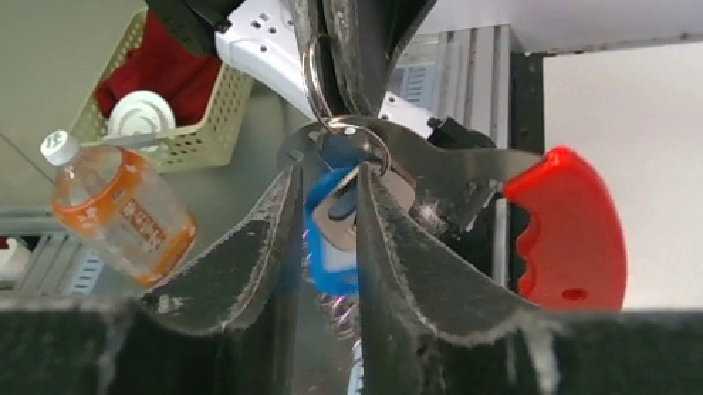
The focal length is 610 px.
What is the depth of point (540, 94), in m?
0.681
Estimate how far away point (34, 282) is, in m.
0.743
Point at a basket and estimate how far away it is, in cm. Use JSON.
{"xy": [198, 145], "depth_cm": 73.8}
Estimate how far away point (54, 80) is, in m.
1.349
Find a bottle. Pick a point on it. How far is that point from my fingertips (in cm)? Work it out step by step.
Where the fingertips would meet: pixel (327, 183), depth ≈ 14.9 cm
Bottle: pixel (118, 206), depth ≈ 59.2 cm
Forward = object depth − fingertip depth = 59.2 − 14.9 = 44.3 cm
Right of the fingertips ≈ -20.8 cm
Down from the fingertips ≈ 7.3 cm
Distance = √(forward² + right² + down²) = √(44.3² + (-20.8)² + 7.3²) = 49.5 cm
